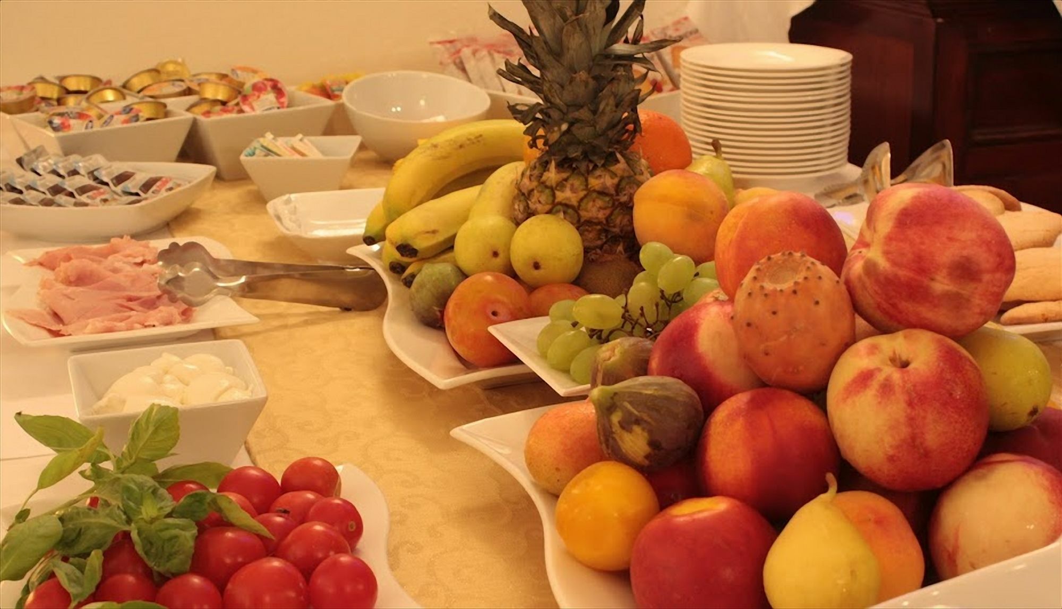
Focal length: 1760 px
> I'm wondering how far the yellow banana near x=450, y=160 is from the white serving platter near x=428, y=339.
A) 20.6 centimetres B) 29.1 centimetres C) 41.2 centimetres
A
> Between the serving tongs near x=264, y=279 and the spot at x=338, y=424, which is nearer the lens?
A) the spot at x=338, y=424 B) the serving tongs near x=264, y=279
A
> Would the ripe peach near x=928, y=261 be farther from the viewpoint than the spot at x=2, y=461?
A) No B) Yes
A
> Between the spot at x=961, y=429 and the yellow banana near x=450, y=160, how much farther out is the latter?
A) 225.0 centimetres B) 51.6 centimetres C) 137.7 centimetres D) 84.3 centimetres
B
> So is the white serving platter near x=428, y=339 further from the camera than 290 centimetres, would you say?
A) No B) Yes
A
> is the spot at x=944, y=510 behind the white bowl with mozzarella near x=182, y=385 depth-wise
A) Yes B) No
B
> What is the Euclidean distance between the white bowl with mozzarella near x=182, y=385 and the ripe peach near x=928, y=261?
A) 20.2 centimetres B) 31.5 centimetres C) 49.1 centimetres D) 13.0 centimetres
C
